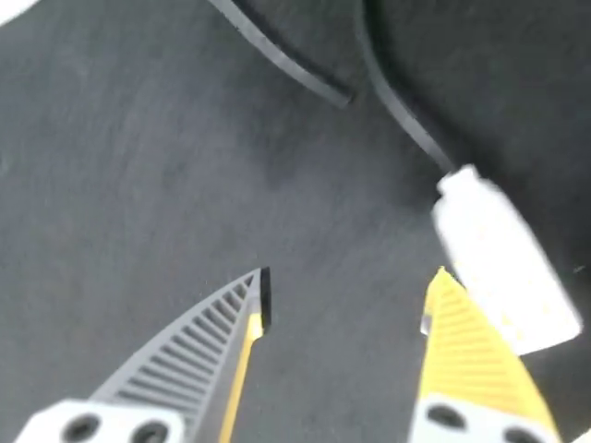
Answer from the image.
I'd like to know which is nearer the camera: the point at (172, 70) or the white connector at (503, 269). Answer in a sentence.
Looking at the point at (172, 70) and the white connector at (503, 269), the camera sits closer to the white connector at (503, 269).
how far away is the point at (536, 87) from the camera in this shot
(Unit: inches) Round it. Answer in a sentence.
From the viewpoint of this photo, the point at (536, 87) is 5 in away.
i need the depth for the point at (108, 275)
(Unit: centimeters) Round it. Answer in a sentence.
Looking through the camera, the point at (108, 275) is about 20 cm away.
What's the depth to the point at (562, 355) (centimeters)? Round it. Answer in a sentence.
Seen from the camera, the point at (562, 355) lies at a depth of 15 cm.
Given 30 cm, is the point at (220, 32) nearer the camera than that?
Yep
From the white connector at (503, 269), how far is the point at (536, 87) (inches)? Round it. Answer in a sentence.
In the real scene, the white connector at (503, 269) and the point at (536, 87) are separated by 2 in, point to point.
